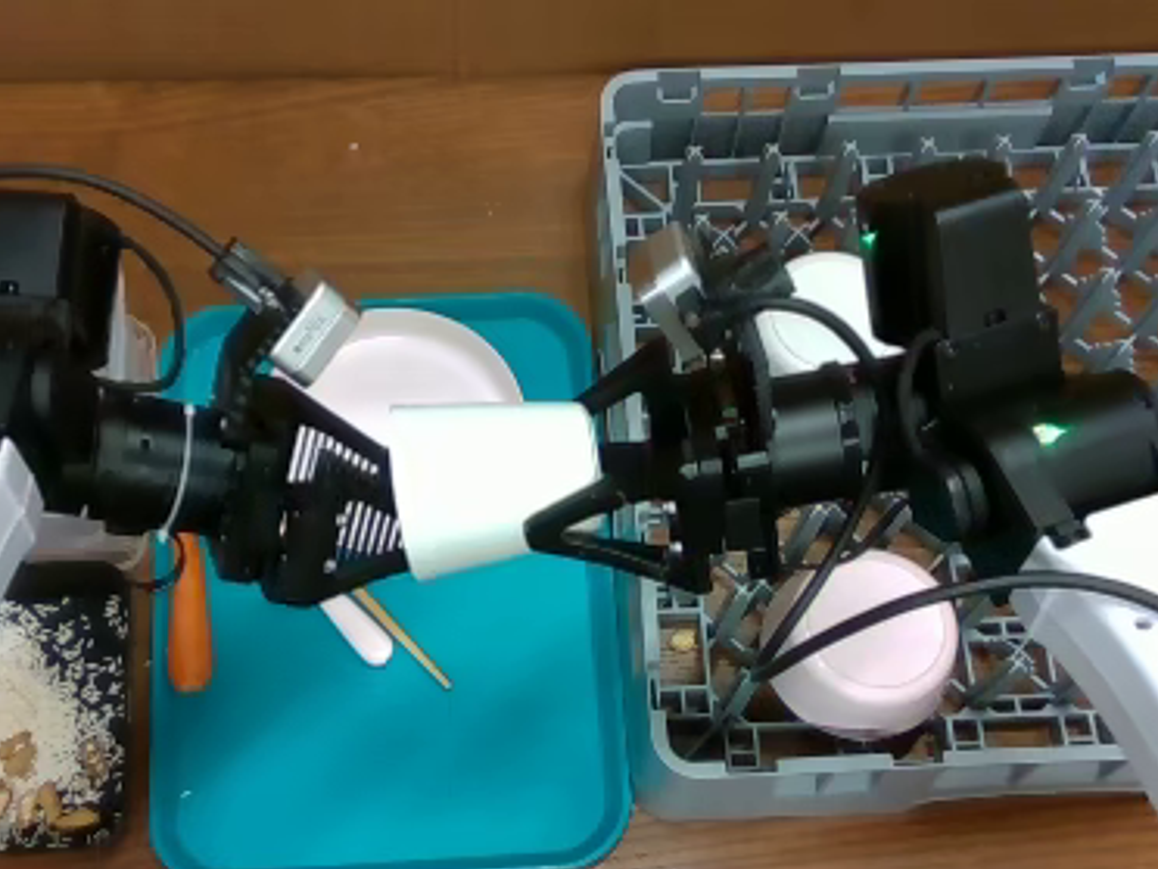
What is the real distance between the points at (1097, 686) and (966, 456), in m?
0.093
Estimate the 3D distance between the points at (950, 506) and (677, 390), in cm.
15.1
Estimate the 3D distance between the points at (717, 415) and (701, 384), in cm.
2.3
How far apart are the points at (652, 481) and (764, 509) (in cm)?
4.6
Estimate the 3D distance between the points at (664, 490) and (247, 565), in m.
0.177
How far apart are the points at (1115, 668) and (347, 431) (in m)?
0.364
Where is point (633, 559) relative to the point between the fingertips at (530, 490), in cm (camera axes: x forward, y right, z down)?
-2.6, 4.2, 3.0
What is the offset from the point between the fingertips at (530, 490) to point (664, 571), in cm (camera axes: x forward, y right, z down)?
-2.7, 5.5, 3.5
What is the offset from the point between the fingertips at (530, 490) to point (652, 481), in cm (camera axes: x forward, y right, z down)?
-5.6, 4.6, -0.1
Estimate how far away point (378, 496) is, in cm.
59.7
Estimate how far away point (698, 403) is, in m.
0.583
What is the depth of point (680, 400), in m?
0.628
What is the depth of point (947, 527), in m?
0.518
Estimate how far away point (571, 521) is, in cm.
58.6
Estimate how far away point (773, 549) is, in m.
0.577
